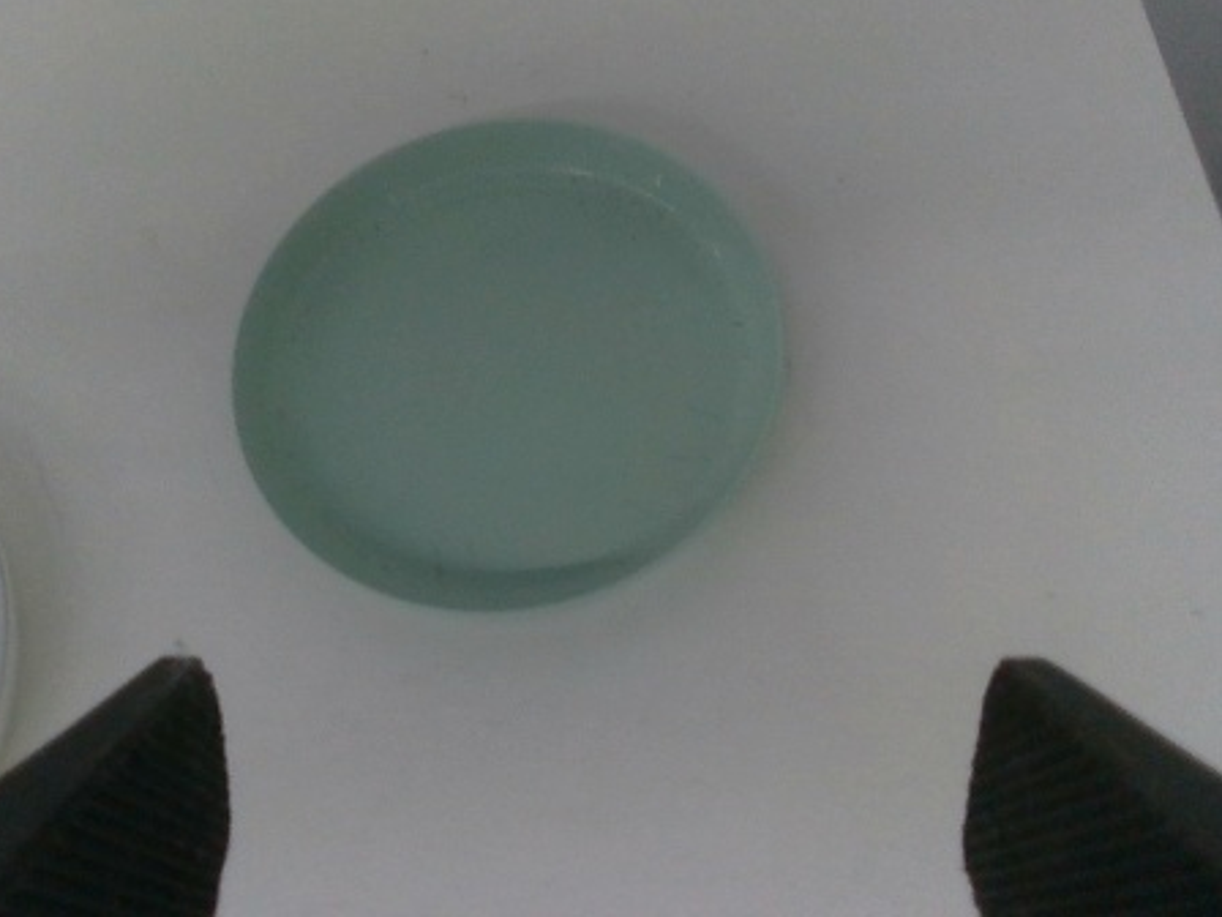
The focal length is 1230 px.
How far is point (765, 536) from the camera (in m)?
0.391
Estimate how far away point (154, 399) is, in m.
0.444
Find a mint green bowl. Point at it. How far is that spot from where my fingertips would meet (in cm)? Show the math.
Where the fingertips would meet: at (587, 764), depth: about 11.9 cm
Mint green bowl: at (508, 369), depth: about 42.7 cm
Forward = object depth - fingertip depth = 42.7 - 11.9 = 30.8 cm
Right of the fingertips: about -0.8 cm
Down from the fingertips: about -5.4 cm
Distance = sqrt(forward^2 + right^2 + down^2) = sqrt(30.8^2 + (-0.8)^2 + (-5.4)^2) = 31.3 cm
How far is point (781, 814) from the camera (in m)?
0.352
